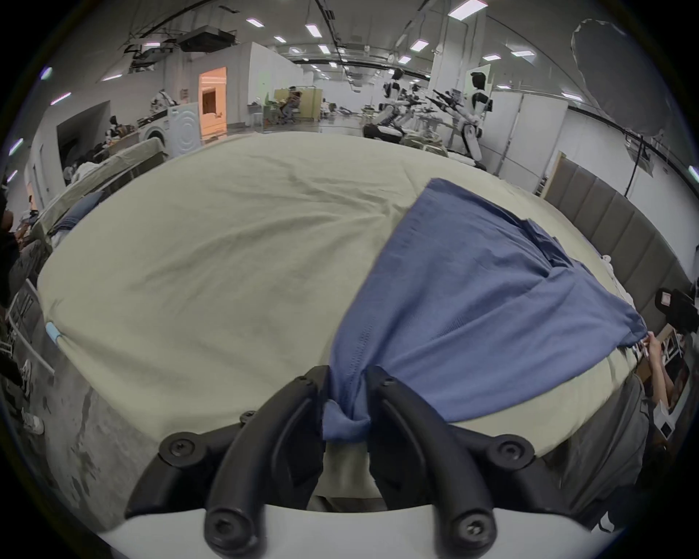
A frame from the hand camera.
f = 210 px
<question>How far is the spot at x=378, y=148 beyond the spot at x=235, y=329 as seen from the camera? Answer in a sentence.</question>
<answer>That's about 529 millimeters.</answer>
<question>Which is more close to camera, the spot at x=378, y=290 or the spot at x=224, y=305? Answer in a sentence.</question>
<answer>The spot at x=224, y=305 is in front.</answer>
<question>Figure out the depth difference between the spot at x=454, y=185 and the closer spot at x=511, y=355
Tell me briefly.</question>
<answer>Roughly 236 millimeters farther from the camera.</answer>
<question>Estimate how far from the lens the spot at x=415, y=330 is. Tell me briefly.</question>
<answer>155 millimeters, roughly.</answer>
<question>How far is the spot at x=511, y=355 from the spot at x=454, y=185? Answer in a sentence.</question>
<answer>The distance is about 370 millimeters.</answer>
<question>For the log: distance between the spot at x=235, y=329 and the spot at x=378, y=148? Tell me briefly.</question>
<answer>Just about 769 millimeters.</answer>
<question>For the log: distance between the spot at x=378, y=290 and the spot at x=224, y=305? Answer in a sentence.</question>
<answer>That's roughly 126 millimeters.</answer>
